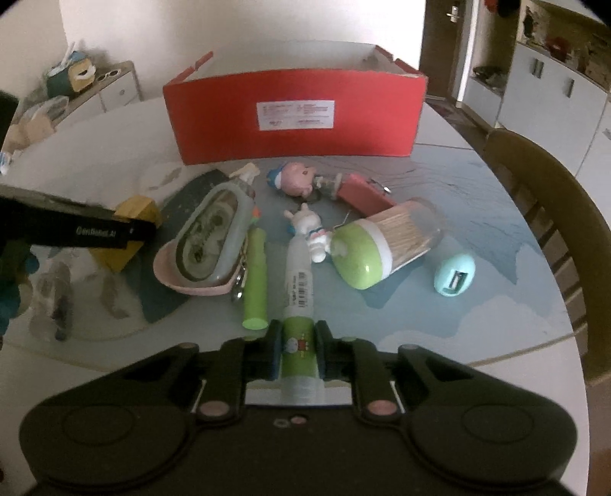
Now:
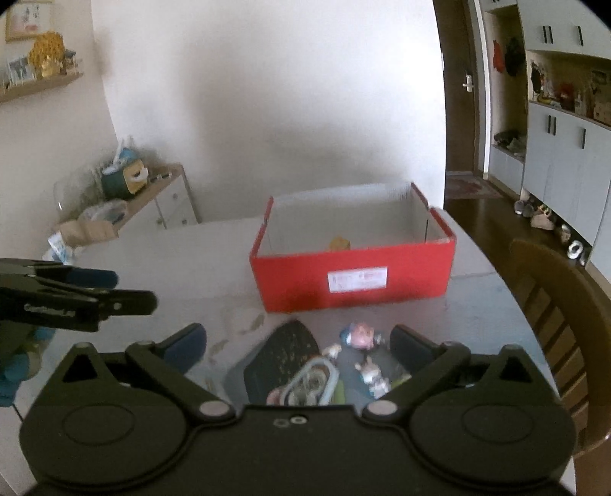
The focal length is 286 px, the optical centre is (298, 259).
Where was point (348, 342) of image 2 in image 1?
[277, 183]
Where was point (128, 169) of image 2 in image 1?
[75, 68]
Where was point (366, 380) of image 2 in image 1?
[297, 231]
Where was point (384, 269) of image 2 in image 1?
[330, 103]
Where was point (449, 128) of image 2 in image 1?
[426, 51]
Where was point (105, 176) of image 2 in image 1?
[50, 77]
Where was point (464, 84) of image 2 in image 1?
[449, 14]
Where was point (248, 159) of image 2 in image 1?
[203, 51]
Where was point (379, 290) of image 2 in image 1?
[323, 132]
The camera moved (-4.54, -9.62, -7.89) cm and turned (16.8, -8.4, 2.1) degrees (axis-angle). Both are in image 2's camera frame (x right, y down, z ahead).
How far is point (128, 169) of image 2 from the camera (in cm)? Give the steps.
Same point in image 1: (75, 68)
Lens distortion: too large to triangulate
Depth ≈ 102.3 cm
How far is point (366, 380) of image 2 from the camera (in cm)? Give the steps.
Same point in image 1: (297, 231)
Lens distortion: too large to triangulate
Depth ≈ 30.2 cm
